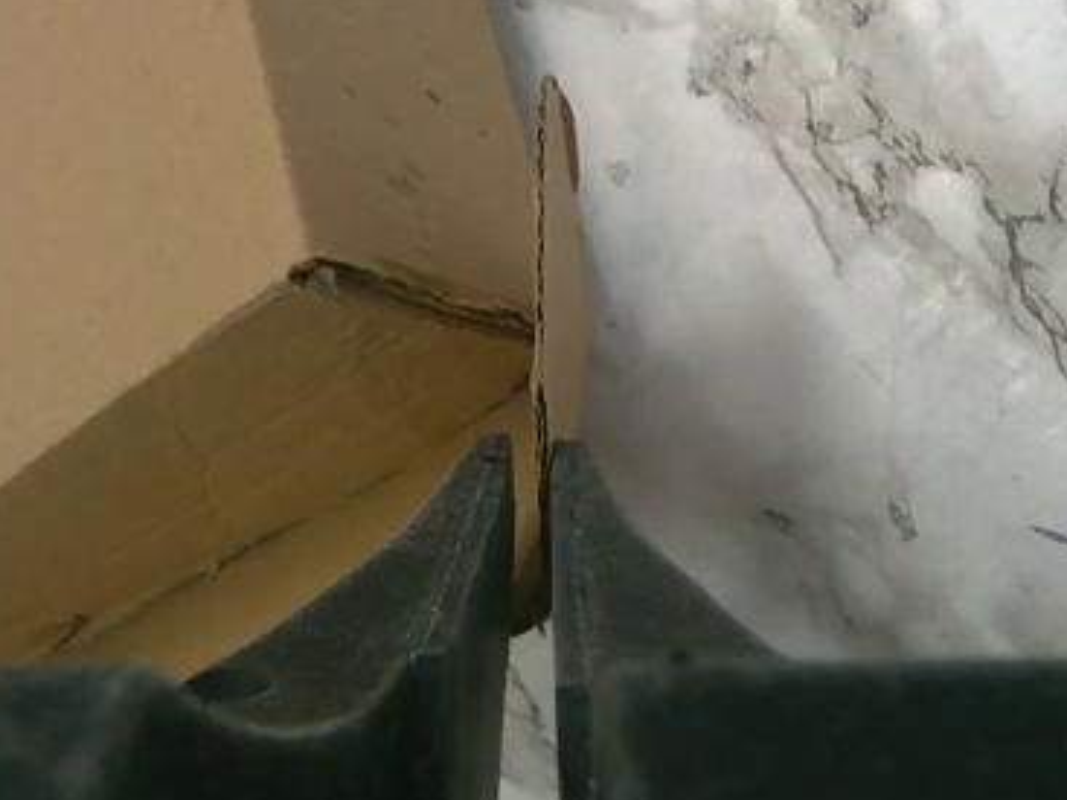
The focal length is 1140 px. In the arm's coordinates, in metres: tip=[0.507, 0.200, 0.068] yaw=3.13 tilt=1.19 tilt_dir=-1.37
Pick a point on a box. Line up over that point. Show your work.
Box: pixel (94, 213)
Going straight down, the gripper lands at: (686, 500)
Offset right in the image ≈ -0.058 m
Offset up in the image ≈ 0.037 m
Image right, in the arm's axes = (cos(yaw), sin(yaw)) = (cos(3.13), sin(3.13)) = (-1.000, 0.012)
Image up, in the arm's axes = (-sin(yaw), cos(yaw)) = (-0.012, -1.000)
Move = offset right · image right + offset up · image up = -0.058 · (-1.000, 0.012) + 0.037 · (-0.012, -1.000) = (0.058, -0.038) m
New position = tip + move = (0.507, 0.200) + (0.058, -0.038) = (0.565, 0.162) m
Length of the move = √(0.058² + (-0.038)²) = 0.069 m
Lined up already (within 0.02 m)? 0.069 ≥ 0.02, so no
